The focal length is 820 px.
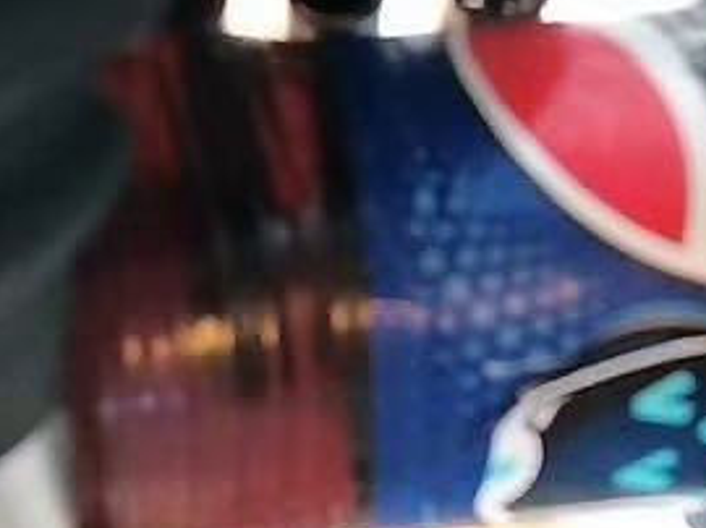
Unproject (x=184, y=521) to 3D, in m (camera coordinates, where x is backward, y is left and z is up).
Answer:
(-0.091, 0.019, -0.030)

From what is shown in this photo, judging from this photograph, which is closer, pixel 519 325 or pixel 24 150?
pixel 24 150

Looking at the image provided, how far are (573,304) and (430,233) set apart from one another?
0.018 meters

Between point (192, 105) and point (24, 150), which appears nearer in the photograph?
point (24, 150)

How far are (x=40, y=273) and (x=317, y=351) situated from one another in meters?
0.039

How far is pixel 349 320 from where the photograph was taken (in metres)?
0.092

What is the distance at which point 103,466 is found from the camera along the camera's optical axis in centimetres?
8.6

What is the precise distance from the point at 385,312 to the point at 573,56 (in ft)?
0.128

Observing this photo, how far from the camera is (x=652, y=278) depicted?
0.326 feet

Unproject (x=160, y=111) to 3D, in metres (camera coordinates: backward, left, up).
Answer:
(-0.095, 0.022, 0.017)

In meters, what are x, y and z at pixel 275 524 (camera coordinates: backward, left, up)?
(-0.095, 0.009, -0.031)

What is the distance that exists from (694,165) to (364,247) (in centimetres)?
3.7

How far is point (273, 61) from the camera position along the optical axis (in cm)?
10.2

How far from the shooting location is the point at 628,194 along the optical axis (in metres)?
0.100

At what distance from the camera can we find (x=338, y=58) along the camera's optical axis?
0.104 meters

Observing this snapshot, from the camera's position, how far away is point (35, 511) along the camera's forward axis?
7.4 cm

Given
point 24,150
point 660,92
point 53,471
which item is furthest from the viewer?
point 660,92

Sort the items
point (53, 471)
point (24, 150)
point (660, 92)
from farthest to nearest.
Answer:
point (660, 92)
point (53, 471)
point (24, 150)

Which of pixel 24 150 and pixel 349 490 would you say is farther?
pixel 349 490

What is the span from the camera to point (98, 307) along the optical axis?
3.37 inches

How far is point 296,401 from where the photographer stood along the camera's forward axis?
0.091 meters
